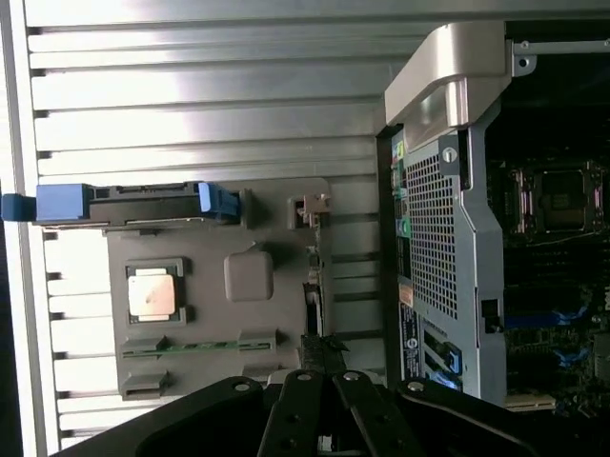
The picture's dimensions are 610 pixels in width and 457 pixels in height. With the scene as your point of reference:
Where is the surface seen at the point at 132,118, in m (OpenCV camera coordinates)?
(-0.170, -0.114, 0.370)

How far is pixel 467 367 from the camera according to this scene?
0.228m

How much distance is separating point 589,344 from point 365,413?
40.2cm

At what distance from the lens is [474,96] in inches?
8.40

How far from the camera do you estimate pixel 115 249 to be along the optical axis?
0.364 m

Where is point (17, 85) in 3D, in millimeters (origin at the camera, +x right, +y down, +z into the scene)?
(-282, -146, 365)

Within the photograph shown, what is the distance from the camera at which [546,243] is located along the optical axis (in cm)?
35.3

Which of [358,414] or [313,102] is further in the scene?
[313,102]

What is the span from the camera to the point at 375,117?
0.365m

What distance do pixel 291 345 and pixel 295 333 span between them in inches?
0.49

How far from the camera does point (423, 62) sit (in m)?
0.231

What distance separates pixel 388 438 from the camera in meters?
0.076

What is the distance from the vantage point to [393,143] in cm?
35.6

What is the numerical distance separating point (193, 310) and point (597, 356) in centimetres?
40.4

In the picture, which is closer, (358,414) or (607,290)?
(358,414)

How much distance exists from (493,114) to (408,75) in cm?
6.6

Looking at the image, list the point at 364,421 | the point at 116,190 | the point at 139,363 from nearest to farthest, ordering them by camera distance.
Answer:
1. the point at 364,421
2. the point at 116,190
3. the point at 139,363

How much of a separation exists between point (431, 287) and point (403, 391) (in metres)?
0.198

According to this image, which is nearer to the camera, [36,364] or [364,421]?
[364,421]

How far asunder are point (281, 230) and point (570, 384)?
1.083 ft

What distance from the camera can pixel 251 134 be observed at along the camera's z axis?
0.374 meters

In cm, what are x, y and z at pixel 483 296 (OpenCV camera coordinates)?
(10.3, 3.7, 21.4)

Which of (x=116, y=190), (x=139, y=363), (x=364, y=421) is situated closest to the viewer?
(x=364, y=421)
